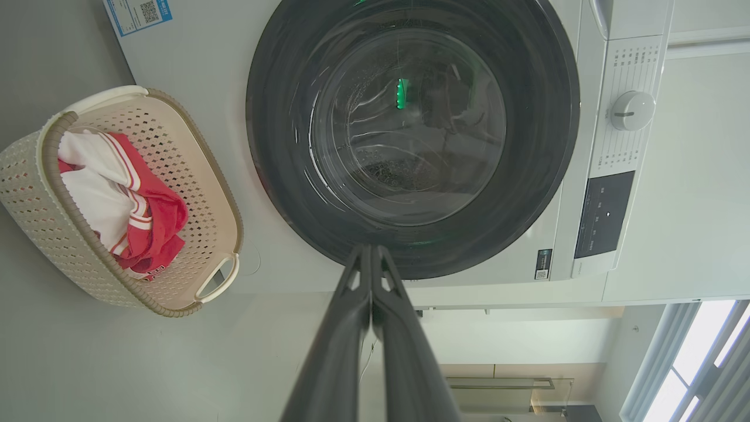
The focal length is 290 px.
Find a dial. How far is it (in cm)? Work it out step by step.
Position in the image: (630, 111)
Edges: (629, 130), (635, 90)
Apparent size = sqrt((635 - 629)**2 + (130 - 90)**2) = 40 px
Physical size ~ 5.7 cm
Depth = focal length * physical size / apparent size = 290 * 5.7 / 40 = 41.3 cm
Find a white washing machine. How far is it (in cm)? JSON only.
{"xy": [193, 53], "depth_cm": 42.0}
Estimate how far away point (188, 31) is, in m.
0.409
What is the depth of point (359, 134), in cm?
47.7
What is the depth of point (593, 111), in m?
0.413
